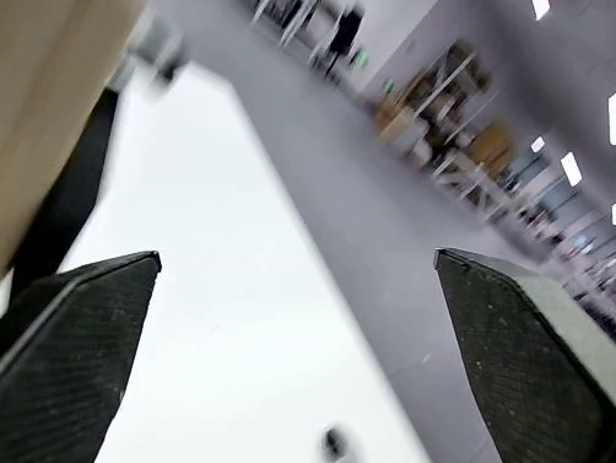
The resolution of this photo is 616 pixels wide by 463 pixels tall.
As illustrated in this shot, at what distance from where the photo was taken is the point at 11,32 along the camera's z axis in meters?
0.069

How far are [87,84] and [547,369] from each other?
4.14 inches

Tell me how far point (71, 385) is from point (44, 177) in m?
0.056

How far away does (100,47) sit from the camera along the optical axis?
0.078 m

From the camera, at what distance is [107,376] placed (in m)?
0.075

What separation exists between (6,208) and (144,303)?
42 mm

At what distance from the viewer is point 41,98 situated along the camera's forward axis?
79 millimetres

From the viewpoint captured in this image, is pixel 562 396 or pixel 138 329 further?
pixel 138 329

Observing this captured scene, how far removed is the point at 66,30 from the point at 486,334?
0.344 ft

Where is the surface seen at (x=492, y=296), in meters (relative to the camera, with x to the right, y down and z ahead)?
(0.036, 0.013, 0.076)

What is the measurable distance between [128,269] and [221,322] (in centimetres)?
27.0

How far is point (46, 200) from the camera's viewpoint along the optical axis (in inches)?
3.88

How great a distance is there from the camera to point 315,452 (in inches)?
12.44

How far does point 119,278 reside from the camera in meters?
0.081

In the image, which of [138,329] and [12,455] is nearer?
[12,455]

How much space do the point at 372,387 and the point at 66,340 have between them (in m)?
0.412

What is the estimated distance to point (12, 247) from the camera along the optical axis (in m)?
0.098

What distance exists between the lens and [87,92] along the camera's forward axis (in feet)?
0.273

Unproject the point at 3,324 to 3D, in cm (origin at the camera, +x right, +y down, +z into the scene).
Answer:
(-4.9, 1.5, 5.7)

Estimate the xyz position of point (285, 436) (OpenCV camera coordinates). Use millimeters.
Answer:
(-19, 171, 307)
